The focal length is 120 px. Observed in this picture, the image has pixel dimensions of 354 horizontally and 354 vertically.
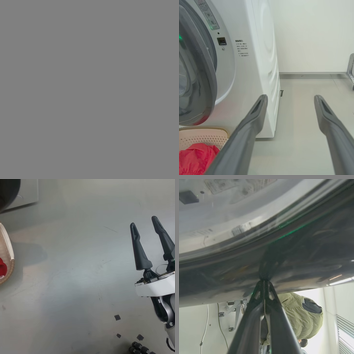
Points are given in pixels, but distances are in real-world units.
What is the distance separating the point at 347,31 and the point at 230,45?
797mm

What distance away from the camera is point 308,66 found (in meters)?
0.956

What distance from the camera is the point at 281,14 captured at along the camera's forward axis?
31.48 inches

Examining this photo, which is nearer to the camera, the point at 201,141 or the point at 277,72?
the point at 201,141

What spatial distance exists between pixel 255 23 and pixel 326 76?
0.906 metres

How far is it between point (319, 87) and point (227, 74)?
745 millimetres

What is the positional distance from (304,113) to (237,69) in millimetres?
500

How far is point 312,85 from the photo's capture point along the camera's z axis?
0.964 m

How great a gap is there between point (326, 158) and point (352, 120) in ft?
0.950

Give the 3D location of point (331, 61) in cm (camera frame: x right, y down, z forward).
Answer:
(50.9, -21.0, 88.7)

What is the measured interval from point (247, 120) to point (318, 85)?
3.179ft

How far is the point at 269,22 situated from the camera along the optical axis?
1.908ft

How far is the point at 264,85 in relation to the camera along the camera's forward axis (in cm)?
42.2

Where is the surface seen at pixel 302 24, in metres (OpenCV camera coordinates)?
(0.240, -0.422, 0.802)

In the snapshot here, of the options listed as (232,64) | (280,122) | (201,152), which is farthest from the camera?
(280,122)

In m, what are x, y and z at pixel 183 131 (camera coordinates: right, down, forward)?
(-0.347, 0.185, 0.540)

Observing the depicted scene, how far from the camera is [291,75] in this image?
115.6 centimetres

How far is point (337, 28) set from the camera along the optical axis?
2.491ft

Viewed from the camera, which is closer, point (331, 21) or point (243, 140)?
point (243, 140)

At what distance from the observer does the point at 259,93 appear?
1.385 ft

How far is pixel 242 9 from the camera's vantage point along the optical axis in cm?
29.9

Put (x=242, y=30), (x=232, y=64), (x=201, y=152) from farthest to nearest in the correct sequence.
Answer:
1. (x=201, y=152)
2. (x=232, y=64)
3. (x=242, y=30)

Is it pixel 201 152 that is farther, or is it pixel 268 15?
pixel 268 15
